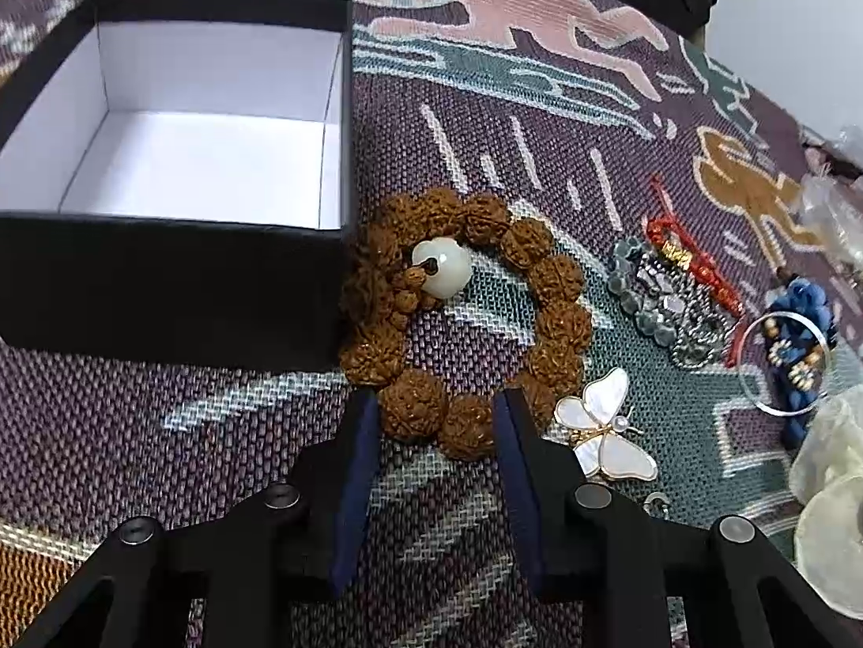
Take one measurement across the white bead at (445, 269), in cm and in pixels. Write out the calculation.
Physical size ≈ 1.9 cm
Opposite edges: (432, 239), (456, 293)
Size in the image = √((456 − 432)² + (293 − 239)²) = 59 px
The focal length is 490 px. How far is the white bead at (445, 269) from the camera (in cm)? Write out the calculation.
Distance from the camera = focal length × physical size / size in the image = 490 × 1.9 / 59 = 15.8 cm
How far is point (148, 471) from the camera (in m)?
0.104
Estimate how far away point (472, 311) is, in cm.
16.5
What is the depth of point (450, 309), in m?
0.163
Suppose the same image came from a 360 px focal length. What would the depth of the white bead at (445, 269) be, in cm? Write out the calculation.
Distance from the camera = focal length × physical size / size in the image = 360 × 1.9 / 59 = 11.6 cm
